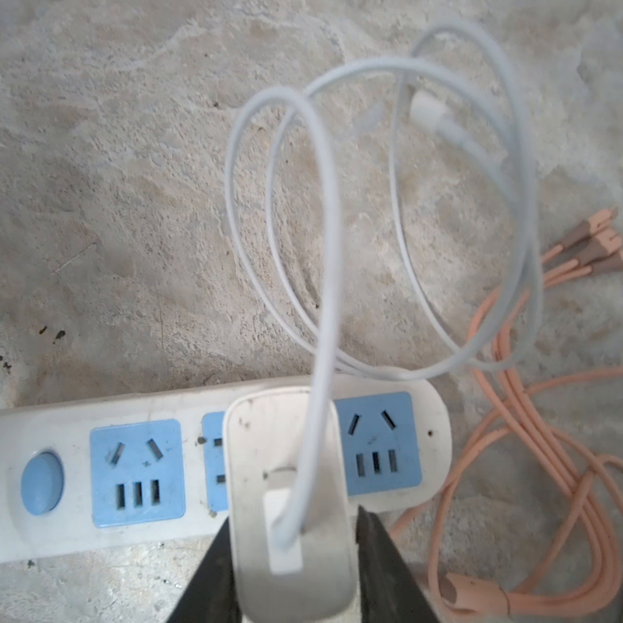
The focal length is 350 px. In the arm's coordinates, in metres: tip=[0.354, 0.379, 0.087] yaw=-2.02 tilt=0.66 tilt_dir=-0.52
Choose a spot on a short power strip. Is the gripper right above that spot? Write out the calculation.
Short power strip: pixel (89, 474)
Spot straight below the gripper: (296, 535)
Offset right in the picture ≈ -0.075 m
Offset up in the picture ≈ 0.009 m
Picture right, in the arm's axes = (cos(yaw), sin(yaw)) = (cos(-2.02), sin(-2.02)) = (-0.434, -0.901)
Picture up, in the arm's axes = (-sin(yaw), cos(yaw)) = (0.901, -0.434)
Move = offset right * picture right + offset up * picture up = -0.075 * (-0.434, -0.901) + 0.009 * (0.901, -0.434) = (0.041, 0.064) m
Target = tip + move = (0.354, 0.379) + (0.041, 0.064) = (0.395, 0.443) m
Length of the move = sqrt(0.041^2 + 0.064^2) = 0.076 m
Lined up (within 0.02 m)? 0.076 >= 0.02, so no
